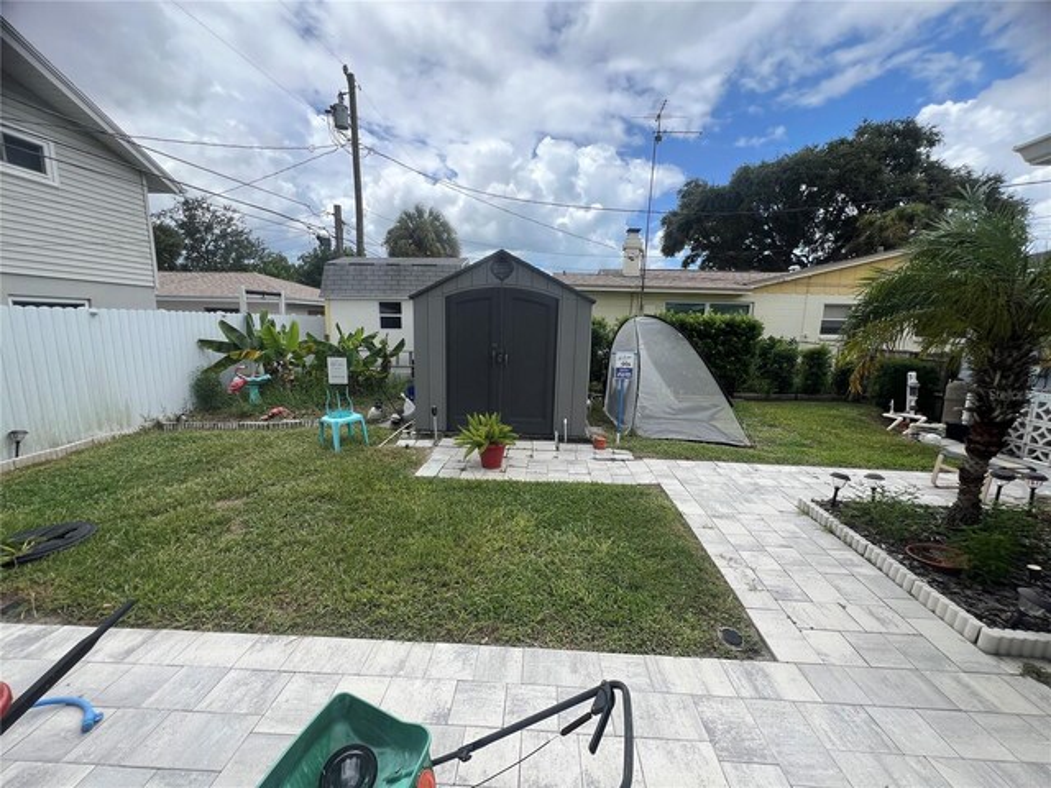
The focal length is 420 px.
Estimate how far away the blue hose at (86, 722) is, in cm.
191.4
